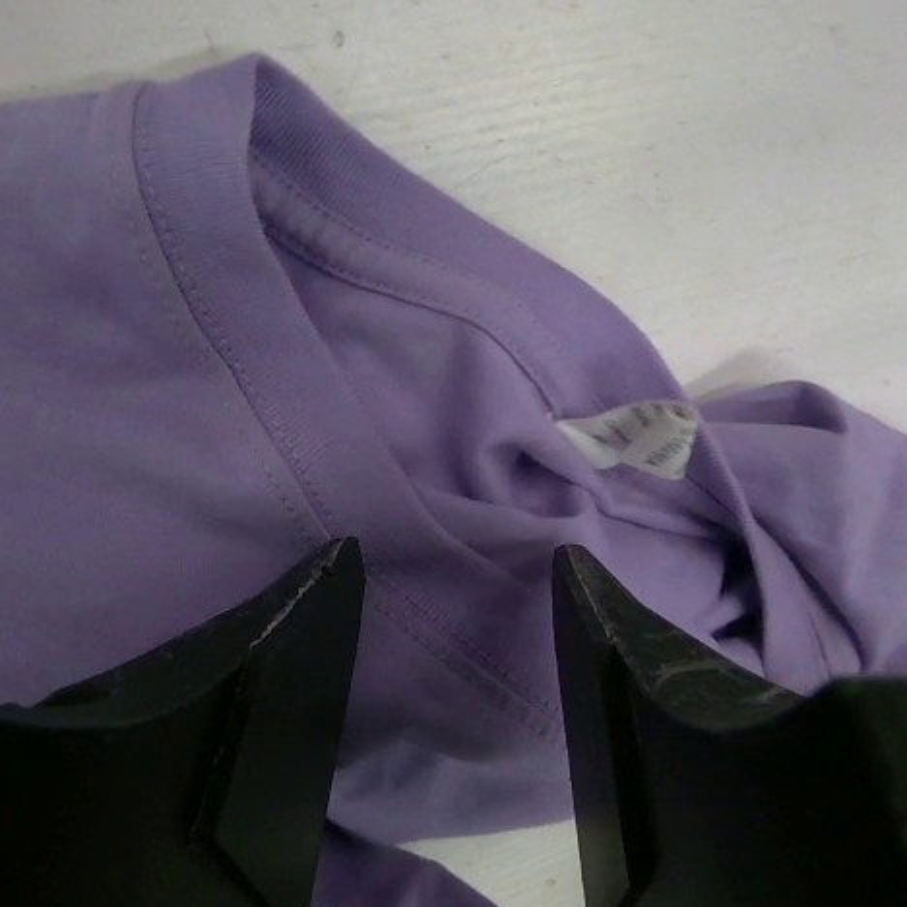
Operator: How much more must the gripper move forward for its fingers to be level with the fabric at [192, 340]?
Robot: 29 millimeters
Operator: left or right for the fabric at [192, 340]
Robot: Left
